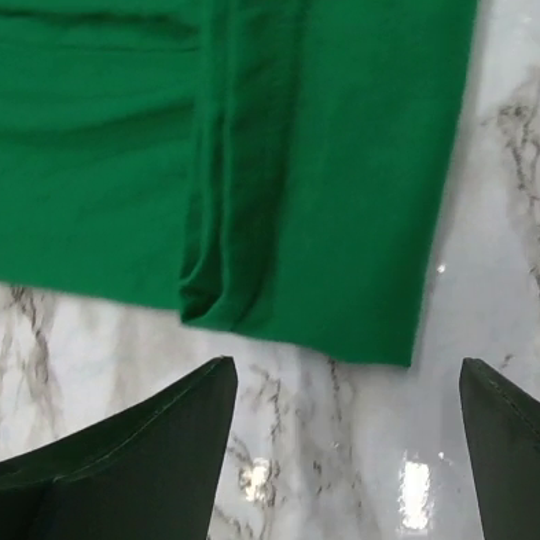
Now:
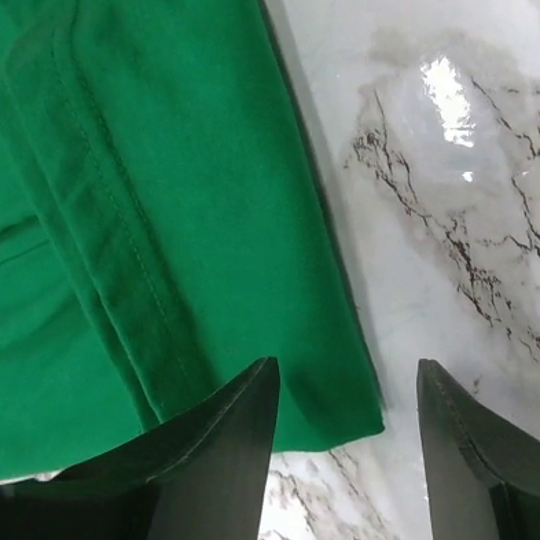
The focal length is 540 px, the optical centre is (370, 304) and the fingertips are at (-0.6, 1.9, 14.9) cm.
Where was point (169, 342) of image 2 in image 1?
[260, 195]
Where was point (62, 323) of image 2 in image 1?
[109, 134]
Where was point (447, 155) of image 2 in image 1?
out of view
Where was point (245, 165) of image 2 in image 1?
[419, 73]
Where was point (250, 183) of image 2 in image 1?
[415, 90]
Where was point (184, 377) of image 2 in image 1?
[256, 234]
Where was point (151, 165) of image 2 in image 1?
[331, 28]
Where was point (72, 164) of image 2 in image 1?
out of view
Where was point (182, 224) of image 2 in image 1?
[325, 95]
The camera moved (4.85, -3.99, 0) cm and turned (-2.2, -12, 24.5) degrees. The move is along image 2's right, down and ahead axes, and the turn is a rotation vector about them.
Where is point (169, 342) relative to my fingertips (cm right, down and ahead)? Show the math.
Match in image 1: (260, 195)
Lens distortion: small
Without the rotation = (260, 195) rotated by (2.2, 12, -24.5) degrees = (332, 208)
Shift in x = 332 - 169 = 163 px
Pixels from centre = 332 - 370 = -38 px
Depth = (focal length * move right - pixels from centre * move ahead) / shift = (540 * 4.85 - (-38) * 0) / 163 = (2619 - 0) / 163 = 2619 / 163 = 16.1 cm
Right of the camera = (x - centre x) * depth / focal length = (169 - 370) * 16.1 / 540 = -6.0 cm
Down from the camera = (y - centre y) * depth / focal length = (342 - 304) * 16.1 / 540 = 1.1 cm
Offset = (right, down, depth) - fingertips = (-6.0, 1.1, 16.1) - (-0.6, 1.9, 14.9) = (-5.4, -0.8, 1.2) cm
Would closing now pinch that exact spot? no
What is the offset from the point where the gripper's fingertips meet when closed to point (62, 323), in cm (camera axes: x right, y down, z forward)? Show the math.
Match in image 1: (109, 134)
Lens distortion: small
Without the rotation = (109, 134) rotated by (2.2, 12, -24.5) degrees = (187, 219)
Shift in x = 187 - 62 = 125 px
Pixels from centre = 187 - 370 = -183 px
Depth = (focal length * move right - pixels from centre * move ahead) / shift = (540 * 4.85 - (-183) * 0) / 125 = (2619 - 0) / 125 = 2619 / 125 = 21.0 cm
Right of the camera = (x - centre x) * depth / focal length = (62 - 370) * 21.0 / 540 = -12.0 cm
Down from the camera = (y - centre y) * depth / focal length = (323 - 304) * 21.0 / 540 = 0.7 cm
Offset = (right, down, depth) - fingertips = (-12.0, 0.7, 21.0) - (-0.6, 1.9, 14.9) = (-11.4, -1.2, 6.1) cm
Would closing now pinch that exact spot? no
